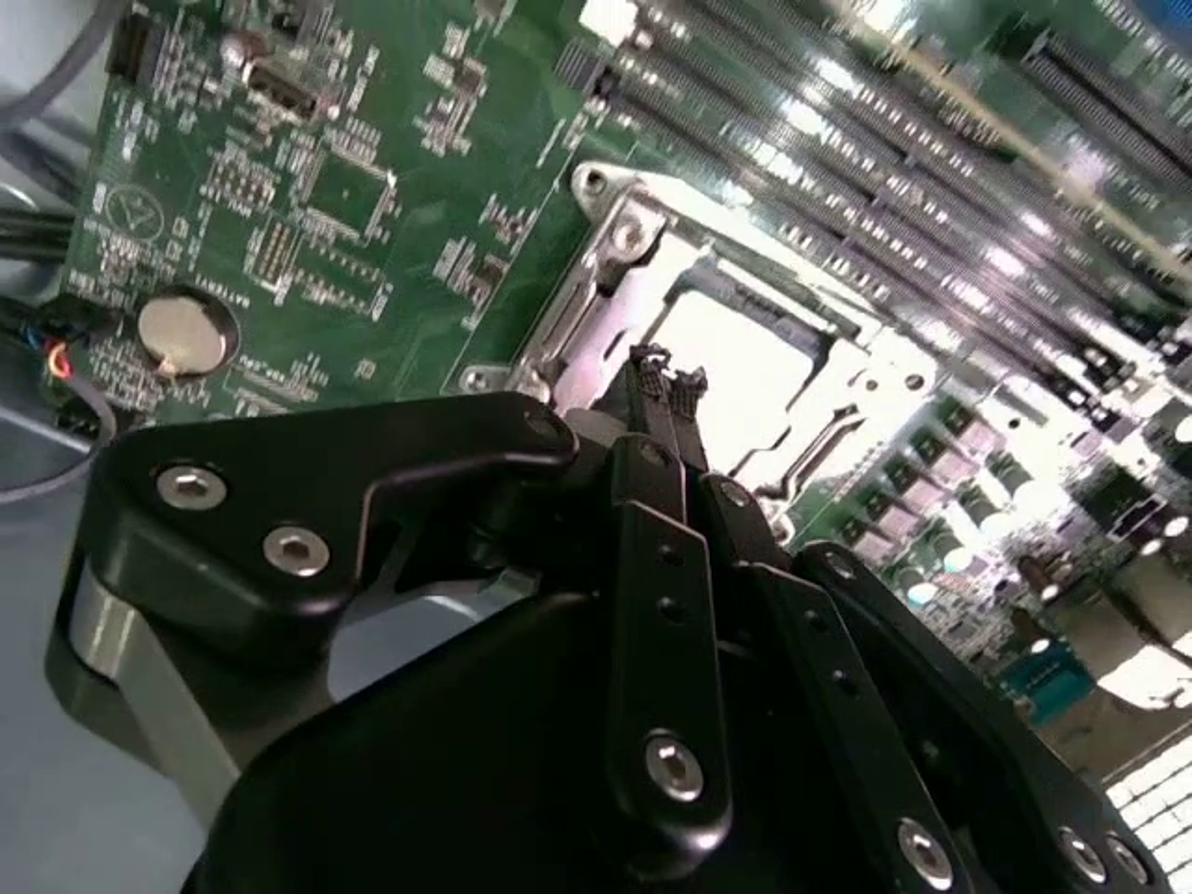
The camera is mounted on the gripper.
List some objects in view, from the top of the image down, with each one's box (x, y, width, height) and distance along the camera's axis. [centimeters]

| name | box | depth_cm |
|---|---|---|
| green motherboard | [63, 0, 1129, 680] | 16.3 |
| black cable | [0, 130, 80, 75] | 17.1 |
| black cable | [0, 227, 71, 23] | 17.8 |
| black cable | [0, 374, 117, 133] | 16.6 |

